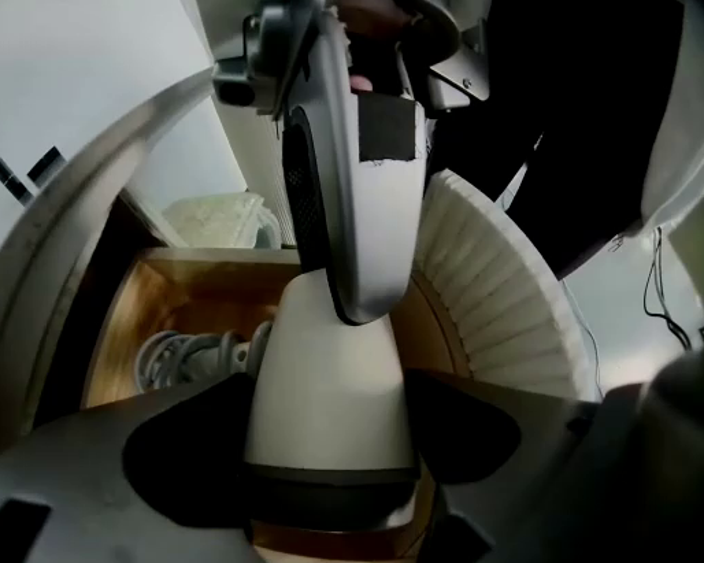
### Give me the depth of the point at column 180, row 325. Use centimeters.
About 19.7 centimeters.

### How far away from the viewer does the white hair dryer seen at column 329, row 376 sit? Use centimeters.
About 7.1 centimeters.

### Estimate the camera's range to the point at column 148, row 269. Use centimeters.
About 15.7 centimeters.

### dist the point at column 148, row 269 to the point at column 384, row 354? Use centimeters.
About 24.1 centimeters.

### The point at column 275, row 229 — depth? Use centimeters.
About 60.6 centimeters.

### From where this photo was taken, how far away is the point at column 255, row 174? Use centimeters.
About 56.1 centimeters.

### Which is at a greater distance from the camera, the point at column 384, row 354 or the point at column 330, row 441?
The point at column 384, row 354.

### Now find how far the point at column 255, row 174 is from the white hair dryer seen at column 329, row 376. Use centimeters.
About 68.2 centimeters.

